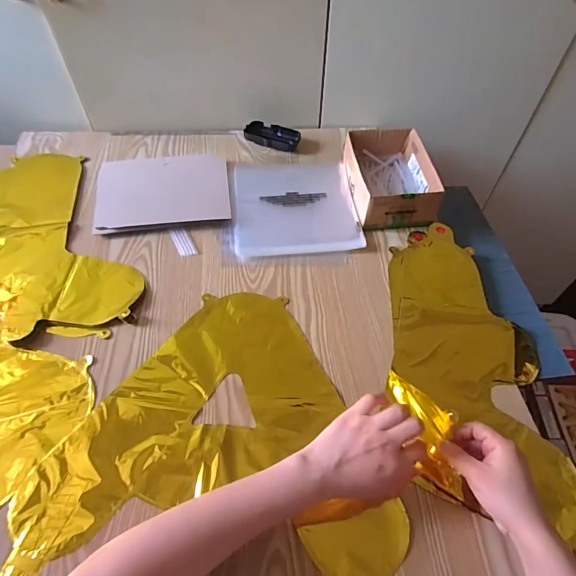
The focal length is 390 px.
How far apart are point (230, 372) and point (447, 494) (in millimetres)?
287

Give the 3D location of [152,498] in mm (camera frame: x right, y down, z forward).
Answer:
(-146, 226, 416)

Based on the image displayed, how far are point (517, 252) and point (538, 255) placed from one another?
0.08m

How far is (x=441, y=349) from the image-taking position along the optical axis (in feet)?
1.74

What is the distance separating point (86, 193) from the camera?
71.0 cm

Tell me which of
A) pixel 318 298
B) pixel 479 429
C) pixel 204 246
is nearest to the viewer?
pixel 479 429

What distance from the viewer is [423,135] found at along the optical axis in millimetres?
981

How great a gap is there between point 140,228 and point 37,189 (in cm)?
20.5

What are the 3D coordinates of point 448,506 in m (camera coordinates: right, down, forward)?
(0.172, 0.235, 0.411)

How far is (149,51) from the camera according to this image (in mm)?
802

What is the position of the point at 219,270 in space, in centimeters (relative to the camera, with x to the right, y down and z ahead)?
(-10.5, -2.7, 61.1)

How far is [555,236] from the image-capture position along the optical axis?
152.9 centimetres

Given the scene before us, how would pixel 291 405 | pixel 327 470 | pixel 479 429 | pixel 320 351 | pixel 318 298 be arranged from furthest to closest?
1. pixel 318 298
2. pixel 320 351
3. pixel 291 405
4. pixel 479 429
5. pixel 327 470

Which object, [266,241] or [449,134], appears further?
[449,134]

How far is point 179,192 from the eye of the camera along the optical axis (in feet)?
2.31

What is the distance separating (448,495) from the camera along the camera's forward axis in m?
0.42

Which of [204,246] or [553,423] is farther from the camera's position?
[553,423]

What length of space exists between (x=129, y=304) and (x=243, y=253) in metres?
0.19

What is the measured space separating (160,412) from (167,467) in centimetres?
6.6

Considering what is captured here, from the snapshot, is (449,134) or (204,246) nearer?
(204,246)

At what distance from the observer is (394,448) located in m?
0.37

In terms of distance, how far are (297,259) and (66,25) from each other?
558 mm

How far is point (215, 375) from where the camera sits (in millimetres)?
499
